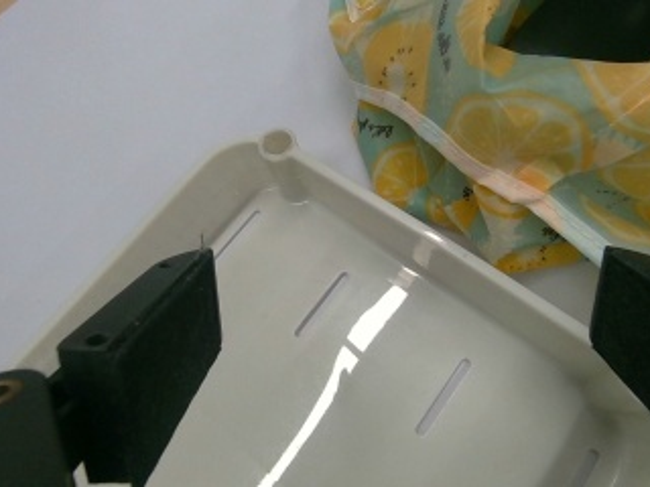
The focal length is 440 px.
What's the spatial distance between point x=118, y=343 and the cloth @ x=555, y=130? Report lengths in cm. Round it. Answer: 12 cm.
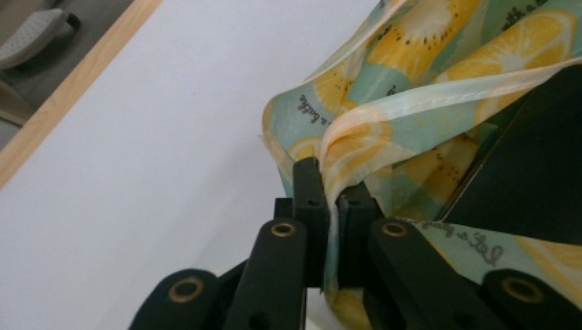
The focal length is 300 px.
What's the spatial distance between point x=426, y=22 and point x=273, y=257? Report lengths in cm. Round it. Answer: 12 cm.
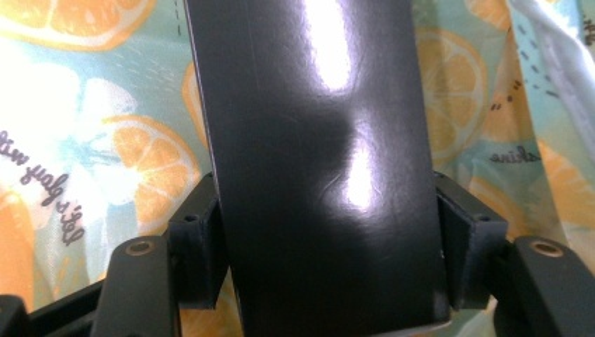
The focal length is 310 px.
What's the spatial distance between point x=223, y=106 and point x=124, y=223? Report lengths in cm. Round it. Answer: 4 cm.
